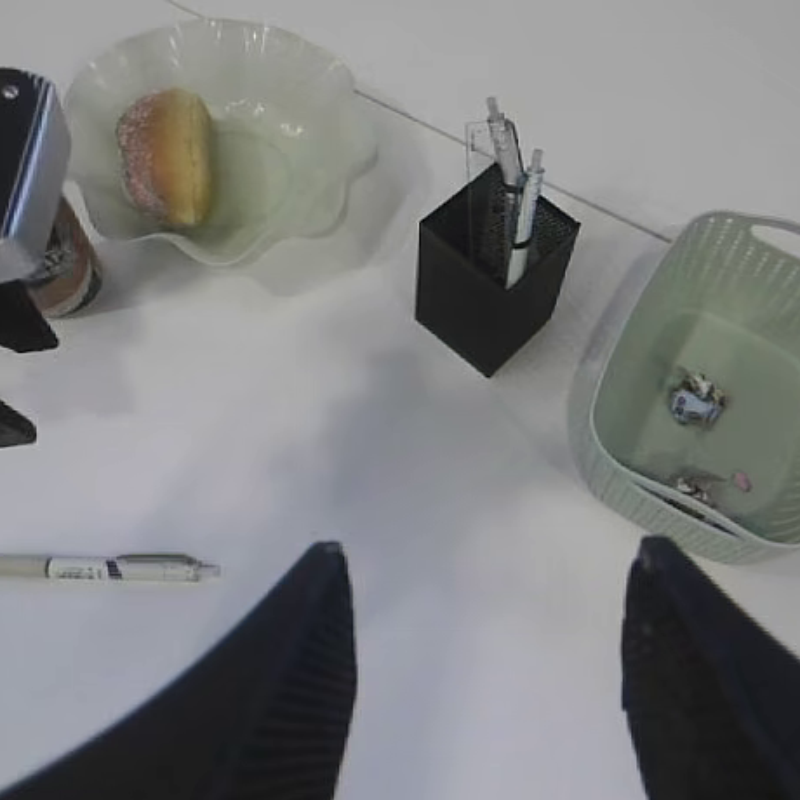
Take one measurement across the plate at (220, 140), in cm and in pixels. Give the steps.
Actual size ≈ 20.3 cm
Edge pixels: (80, 188), (352, 91)
Apparent size = √((352 − 80)² + (188 − 91)²) = 289 px
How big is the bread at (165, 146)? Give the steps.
Actual size ≈ 10.1 cm
Edge pixels: (165, 91), (165, 228)
Apparent size = 228 − 91 = 137 px
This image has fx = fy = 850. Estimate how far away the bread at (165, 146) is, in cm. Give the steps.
Distance = focal length × actual size ÷ apparent size = 850 × 10.1 ÷ 137 = 62.7 cm
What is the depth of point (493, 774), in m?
0.477
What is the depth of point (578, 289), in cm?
63.2
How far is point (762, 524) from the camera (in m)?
0.552
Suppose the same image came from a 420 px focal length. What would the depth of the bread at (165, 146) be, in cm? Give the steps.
Distance = focal length × actual size ÷ apparent size = 420 × 10.1 ÷ 137 = 31.0 cm
